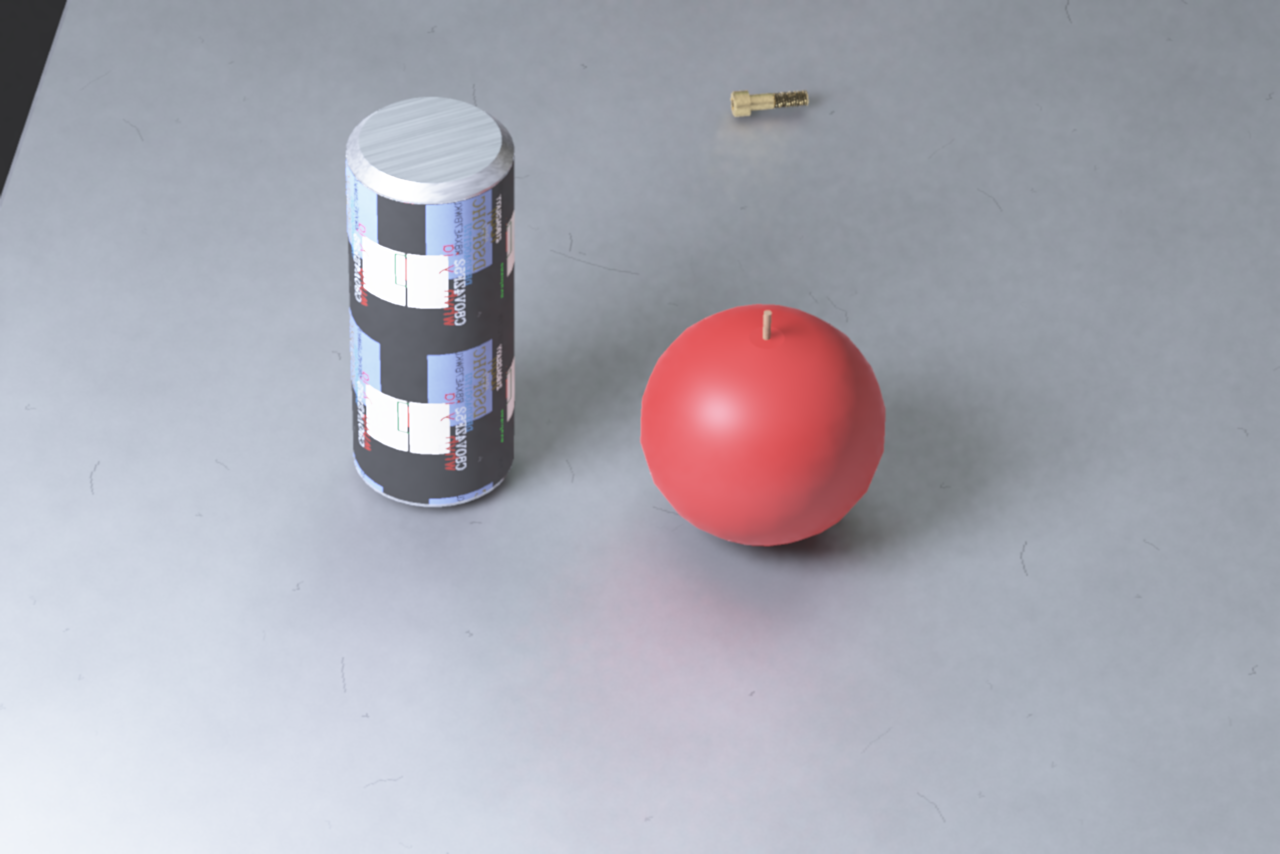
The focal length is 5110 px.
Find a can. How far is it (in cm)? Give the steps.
Location: (431, 300)
Opposite edges: (430, 97), (430, 507)
Apparent span = 507 - 97 = 410 px
Real span: about 13.9 cm
Distance = focal length * real span / apparent span = 5110 * 13.9 / 410 = 173.2 cm
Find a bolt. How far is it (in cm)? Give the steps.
Location: (765, 101)
Opposite edges: (731, 103), (807, 103)
Apparent span = 807 - 731 = 76 px
Real span: about 2.8 cm
Distance = focal length * real span / apparent span = 5110 * 2.8 / 76 = 188.3 cm
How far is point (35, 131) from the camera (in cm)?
182.5
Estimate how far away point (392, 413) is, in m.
1.646
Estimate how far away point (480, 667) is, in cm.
161.6
